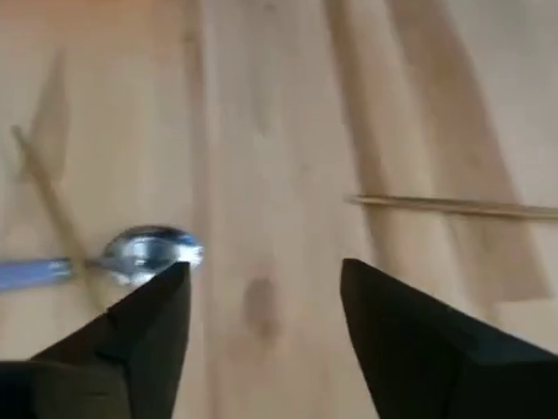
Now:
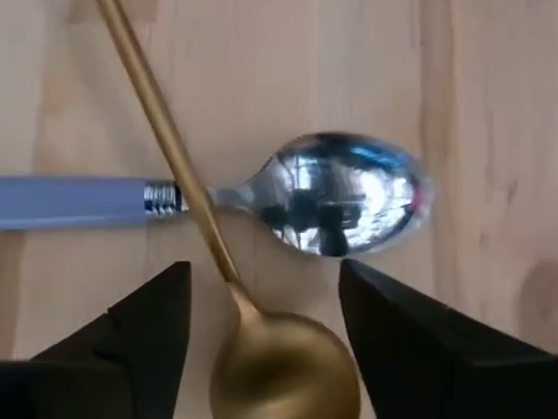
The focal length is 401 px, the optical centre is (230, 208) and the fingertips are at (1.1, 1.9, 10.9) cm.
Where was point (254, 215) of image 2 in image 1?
[110, 271]
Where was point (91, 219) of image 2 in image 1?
[26, 282]
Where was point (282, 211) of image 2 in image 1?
[125, 267]
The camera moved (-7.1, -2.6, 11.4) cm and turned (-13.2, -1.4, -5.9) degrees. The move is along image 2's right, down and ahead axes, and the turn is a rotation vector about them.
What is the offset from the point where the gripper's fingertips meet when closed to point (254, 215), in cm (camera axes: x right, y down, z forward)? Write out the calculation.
Match in image 1: (110, 271)
Lens distortion: small
Without the rotation = (110, 271) rotated by (13.2, 1.4, 5.9) degrees = (120, 166)
Shift in x = 120 - 254 = -134 px
Pixels from centre = 120 - 230 = -110 px
Depth = (focal length × move right - pixels from centre × move ahead) / shift = (401 × (-7.1) - (-110) × 11.4) / (-134) = (-2847.1 - (-1254)) / (-134) = -1593.1 / (-134) = 11.9 cm
Right of the camera = (x - centre x) × depth / focal length = (254 - 230) × 11.9 / 401 = 0.7 cm
Down from the camera = (y - centre y) × depth / focal length = (215 - 208) × 11.9 / 401 = 0.2 cm
Offset = (right, down, depth) - fingertips = (0.7, 0.2, 11.9) - (1.1, 1.9, 10.9) = (-0.4, -1.7, 1.0) cm
Would closing now pinch that exact spot? no
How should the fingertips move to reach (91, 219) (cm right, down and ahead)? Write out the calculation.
Match in image 1: (26, 282)
Lens distortion: small
Without the rotation = (26, 282) rotated by (13.2, 1.4, 5.9) degrees = (38, 168)
Shift in x = 38 - 91 = -53 px
Pixels from centre = 38 - 230 = -192 px
Depth = (focal length × move right - pixels from centre × move ahead) / shift = (401 × (-7.1) - (-192) × 11.4) / (-53) = (-2847.1 - (-2188.8)) / (-53) = -658.3 / (-53) = 12.4 cm
Right of the camera = (x - centre x) × depth / focal length = (91 - 230) × 12.4 / 401 = -4.3 cm
Down from the camera = (y - centre y) × depth / focal length = (219 - 208) × 12.4 / 401 = 0.3 cm
Offset = (right, down, depth) - fingertips = (-4.3, 0.3, 12.4) - (1.1, 1.9, 10.9) = (-5.4, -1.6, 1.5) cm
Would closing now pinch that exact spot? no
